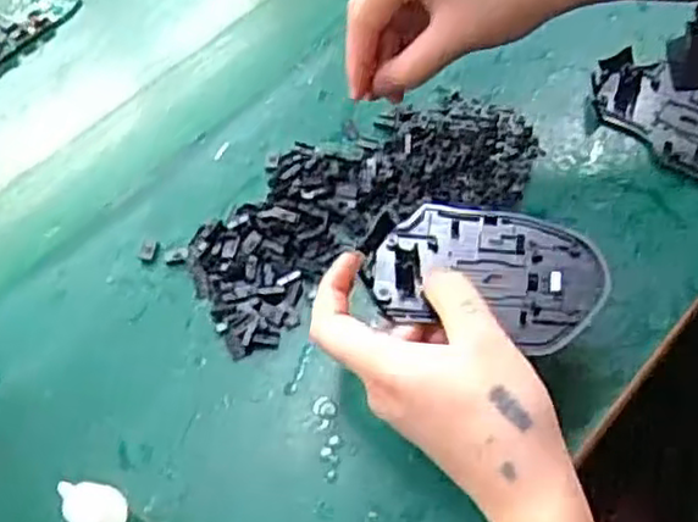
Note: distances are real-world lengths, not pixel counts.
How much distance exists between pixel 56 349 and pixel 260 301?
112 mm

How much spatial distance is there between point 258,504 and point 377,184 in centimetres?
18.9

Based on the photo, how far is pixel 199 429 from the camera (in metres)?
0.42

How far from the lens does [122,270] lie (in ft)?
1.57

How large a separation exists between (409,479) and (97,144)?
0.972 feet

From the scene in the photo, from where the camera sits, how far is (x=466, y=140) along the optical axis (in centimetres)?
49.6

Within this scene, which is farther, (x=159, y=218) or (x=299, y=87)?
(x=299, y=87)

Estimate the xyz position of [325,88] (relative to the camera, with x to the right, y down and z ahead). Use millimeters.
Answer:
(-15, -114, 536)

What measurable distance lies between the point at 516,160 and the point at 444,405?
0.651 feet

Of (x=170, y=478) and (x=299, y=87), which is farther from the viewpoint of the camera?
(x=299, y=87)

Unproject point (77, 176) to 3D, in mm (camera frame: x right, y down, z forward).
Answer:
(-168, -53, 521)

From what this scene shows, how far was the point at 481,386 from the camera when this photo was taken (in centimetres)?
34.2

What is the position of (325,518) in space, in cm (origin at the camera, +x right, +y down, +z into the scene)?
(-1.1, 12.0, 39.4)

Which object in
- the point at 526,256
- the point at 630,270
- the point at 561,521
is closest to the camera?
the point at 561,521

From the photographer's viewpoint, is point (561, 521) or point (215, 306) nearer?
point (561, 521)

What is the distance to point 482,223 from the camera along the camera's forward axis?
413mm

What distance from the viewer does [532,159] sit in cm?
49.0

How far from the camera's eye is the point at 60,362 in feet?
1.48

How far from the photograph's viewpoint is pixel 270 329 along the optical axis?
44.5cm

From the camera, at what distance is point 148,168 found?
1.681ft

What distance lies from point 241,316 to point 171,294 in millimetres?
45

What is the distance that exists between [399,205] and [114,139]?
0.20 metres

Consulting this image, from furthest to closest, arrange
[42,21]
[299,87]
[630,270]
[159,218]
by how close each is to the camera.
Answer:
1. [42,21]
2. [299,87]
3. [159,218]
4. [630,270]
